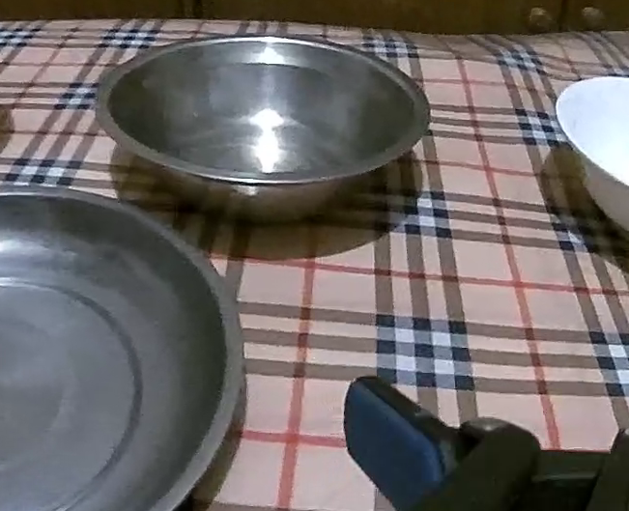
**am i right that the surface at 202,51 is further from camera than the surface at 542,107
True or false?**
false

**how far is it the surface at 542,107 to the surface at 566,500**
16.8 inches

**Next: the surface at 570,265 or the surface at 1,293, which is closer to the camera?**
the surface at 1,293

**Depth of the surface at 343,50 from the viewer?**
16.3 inches

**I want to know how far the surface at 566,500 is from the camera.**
3.7 inches

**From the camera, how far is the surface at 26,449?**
9.5 inches

